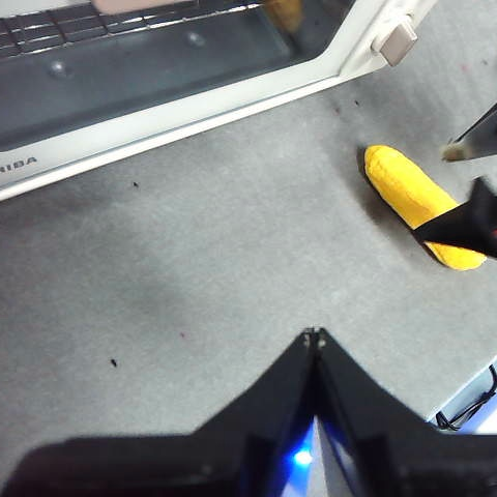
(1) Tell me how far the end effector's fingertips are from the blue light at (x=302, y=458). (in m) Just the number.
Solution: 0.03
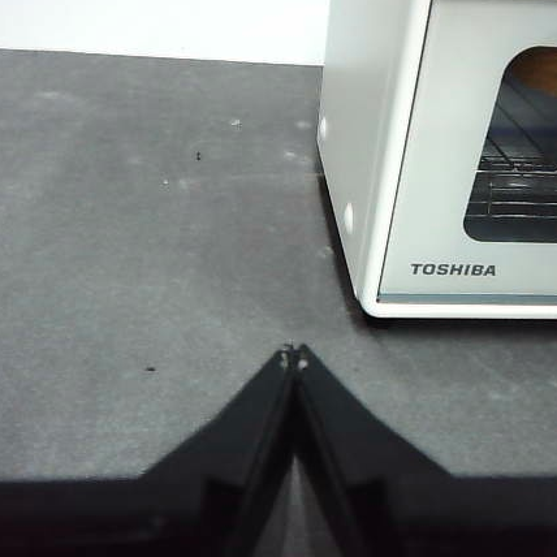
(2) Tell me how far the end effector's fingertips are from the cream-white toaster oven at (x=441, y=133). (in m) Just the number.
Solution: 0.15
